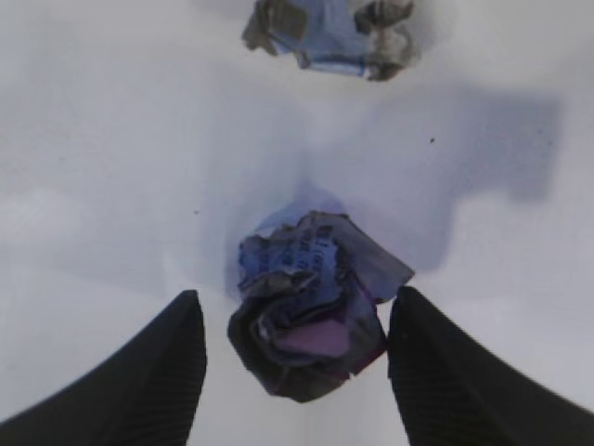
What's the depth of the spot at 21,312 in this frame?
About 14.2 cm
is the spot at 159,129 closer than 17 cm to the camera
Yes
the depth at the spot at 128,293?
About 13.9 cm
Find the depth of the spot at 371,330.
About 11.5 cm
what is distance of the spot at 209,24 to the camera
About 11.2 cm
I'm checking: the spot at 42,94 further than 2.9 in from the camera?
Yes
